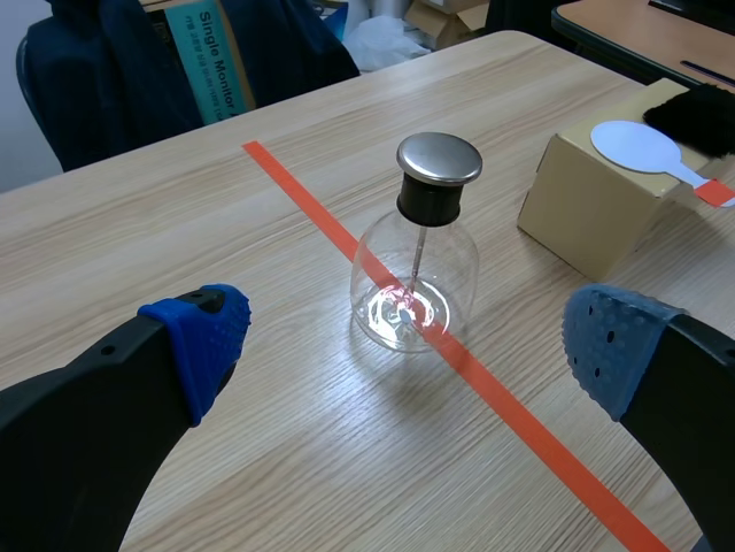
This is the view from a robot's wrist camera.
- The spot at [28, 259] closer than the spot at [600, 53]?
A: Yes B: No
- A: Yes
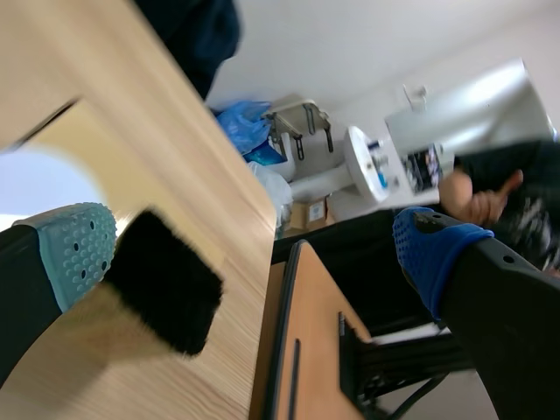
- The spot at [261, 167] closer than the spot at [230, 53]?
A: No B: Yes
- A: No
